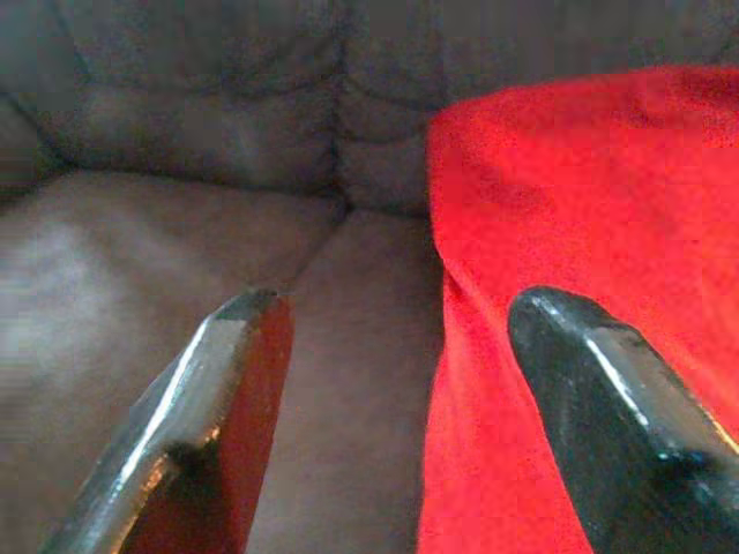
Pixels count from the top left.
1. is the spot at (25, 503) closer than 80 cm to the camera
Yes
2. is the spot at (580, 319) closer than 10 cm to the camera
Yes
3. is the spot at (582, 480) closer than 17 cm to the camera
Yes
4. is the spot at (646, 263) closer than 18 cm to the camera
No
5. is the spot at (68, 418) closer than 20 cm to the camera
No
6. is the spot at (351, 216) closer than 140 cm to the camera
Yes
